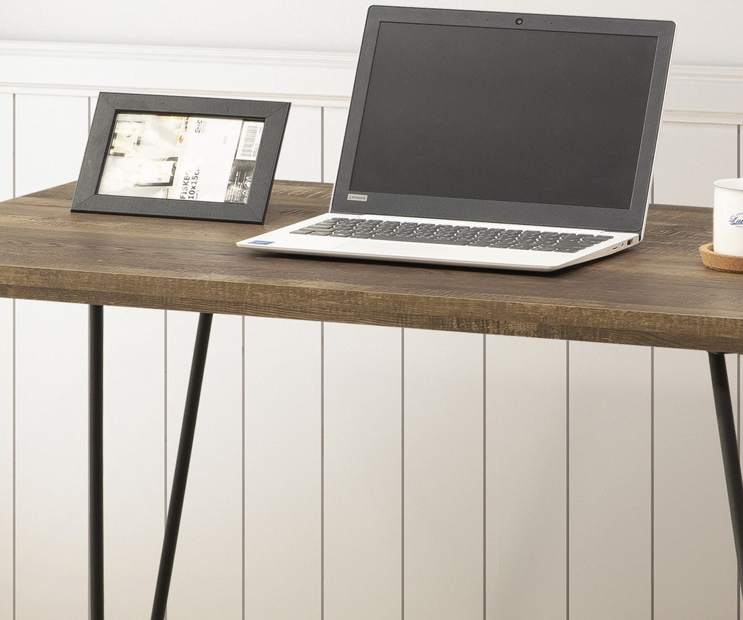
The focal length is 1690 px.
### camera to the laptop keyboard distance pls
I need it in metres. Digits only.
1.45

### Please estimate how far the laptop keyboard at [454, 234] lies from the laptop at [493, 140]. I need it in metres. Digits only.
0.14

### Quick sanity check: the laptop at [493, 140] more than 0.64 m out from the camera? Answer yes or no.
Yes

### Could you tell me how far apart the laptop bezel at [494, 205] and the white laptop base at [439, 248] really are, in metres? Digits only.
0.14

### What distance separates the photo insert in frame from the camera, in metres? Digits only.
1.58

